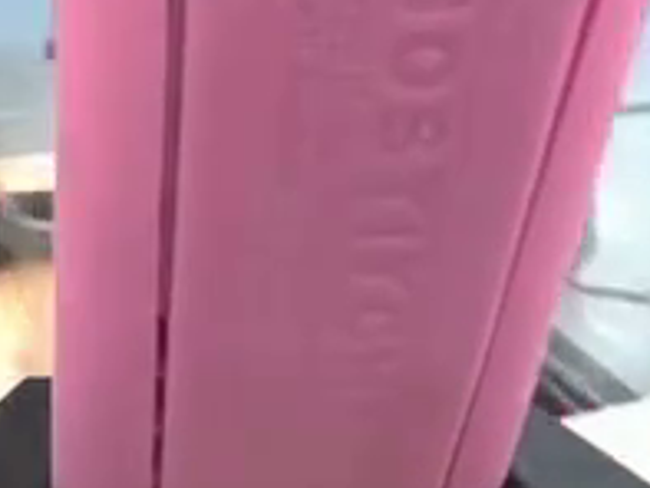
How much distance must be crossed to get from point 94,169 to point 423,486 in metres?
0.04

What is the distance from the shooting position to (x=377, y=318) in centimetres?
7.4

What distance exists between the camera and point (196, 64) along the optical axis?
0.202ft

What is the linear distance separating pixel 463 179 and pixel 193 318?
1.9 centimetres

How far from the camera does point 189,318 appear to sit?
2.79 inches

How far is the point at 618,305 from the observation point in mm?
2492

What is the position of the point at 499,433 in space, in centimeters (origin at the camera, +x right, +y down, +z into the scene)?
(1.2, 1.4, 8.1)

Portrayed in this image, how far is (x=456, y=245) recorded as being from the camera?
0.07m

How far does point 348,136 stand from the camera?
2.59 inches

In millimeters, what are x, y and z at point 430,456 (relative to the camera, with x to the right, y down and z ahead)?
(7, 16, 81)

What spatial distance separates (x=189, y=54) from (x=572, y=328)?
2.38m

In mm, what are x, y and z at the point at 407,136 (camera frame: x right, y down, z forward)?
(5, -6, 67)

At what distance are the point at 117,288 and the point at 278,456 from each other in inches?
0.71

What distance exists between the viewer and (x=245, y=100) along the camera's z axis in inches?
2.48

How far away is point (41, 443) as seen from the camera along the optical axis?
0.09 meters

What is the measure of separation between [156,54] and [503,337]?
1.26 inches

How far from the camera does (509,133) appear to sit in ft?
0.22
